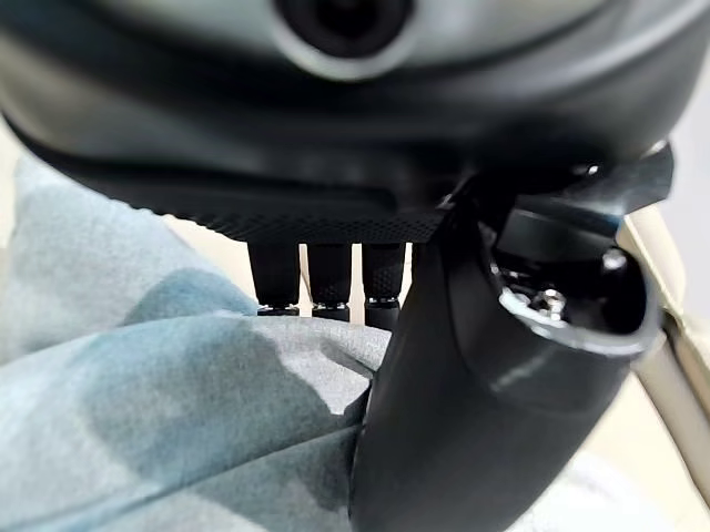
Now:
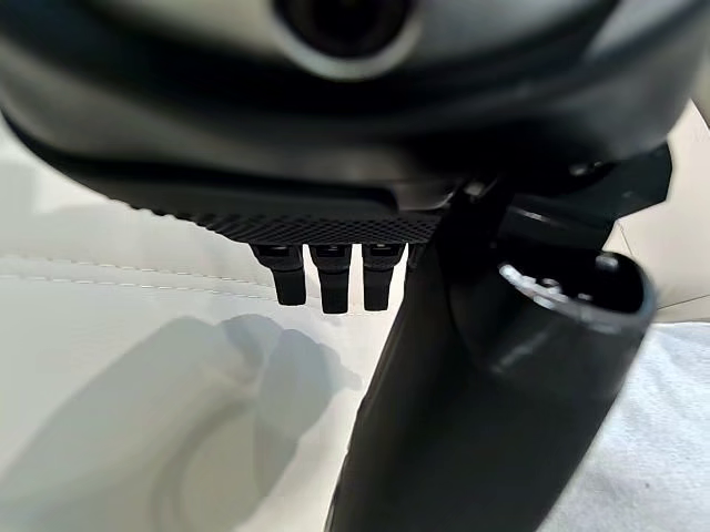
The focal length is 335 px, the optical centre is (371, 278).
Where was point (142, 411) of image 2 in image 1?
out of view
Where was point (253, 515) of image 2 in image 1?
out of view
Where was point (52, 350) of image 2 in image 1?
out of view
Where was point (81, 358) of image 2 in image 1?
out of view
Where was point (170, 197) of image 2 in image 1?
on the gripper
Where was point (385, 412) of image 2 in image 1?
on the gripper
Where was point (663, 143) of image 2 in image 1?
on the gripper
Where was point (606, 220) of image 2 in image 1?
on the gripper
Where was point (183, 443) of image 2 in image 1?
out of view
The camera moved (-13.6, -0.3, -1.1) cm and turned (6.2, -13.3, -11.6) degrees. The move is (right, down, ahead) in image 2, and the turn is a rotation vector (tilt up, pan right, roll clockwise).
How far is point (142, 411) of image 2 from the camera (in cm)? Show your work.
In image 1: out of view, so can't triangulate
Estimated depth ≈ 12.0 cm
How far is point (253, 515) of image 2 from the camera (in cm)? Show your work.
In image 1: out of view, so can't triangulate
Estimated depth ≈ 13.6 cm
